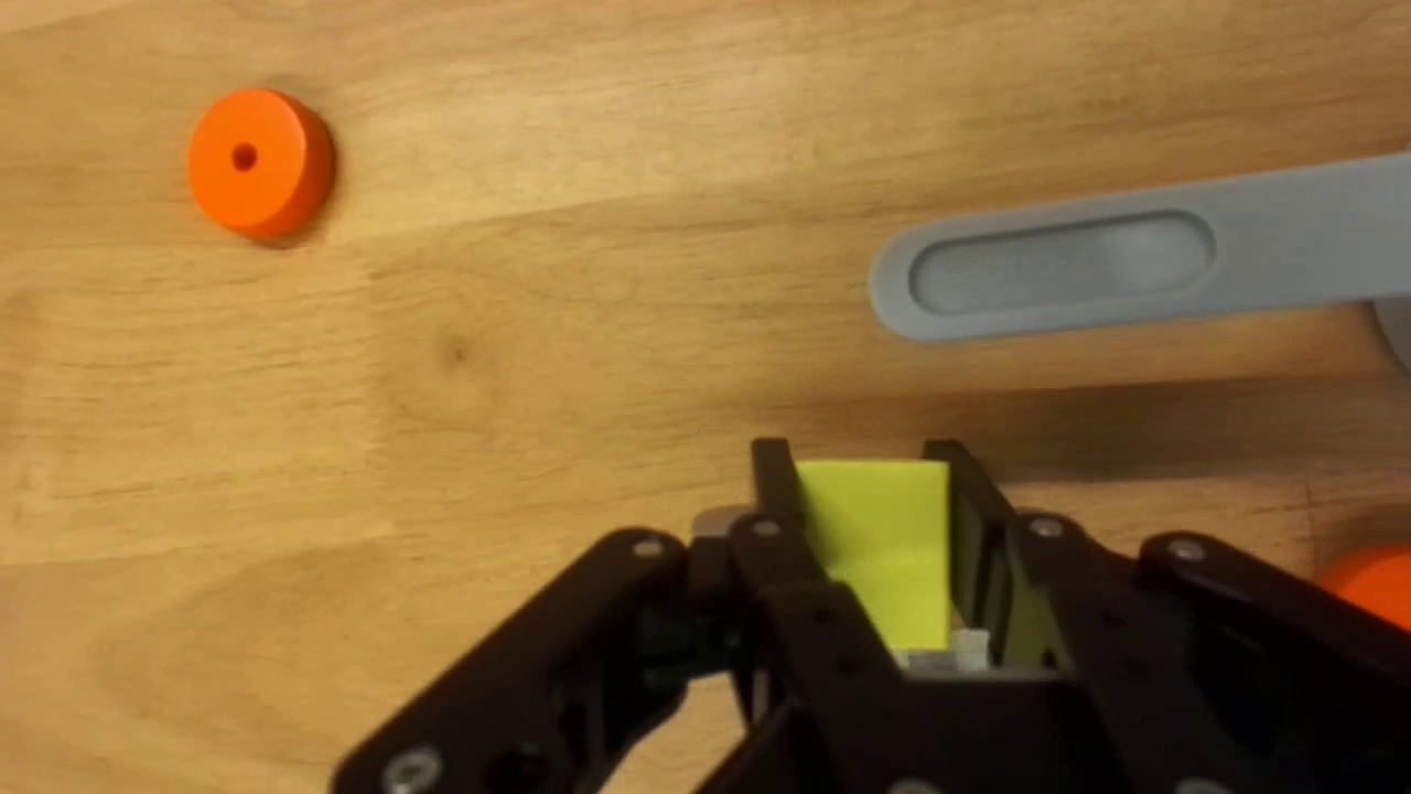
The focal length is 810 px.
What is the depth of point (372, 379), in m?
0.21
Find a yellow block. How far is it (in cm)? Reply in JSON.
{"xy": [879, 529], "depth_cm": 15.0}
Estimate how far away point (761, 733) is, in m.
0.09
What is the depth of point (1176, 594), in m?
0.12
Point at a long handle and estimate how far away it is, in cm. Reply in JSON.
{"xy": [1058, 259], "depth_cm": 11.8}
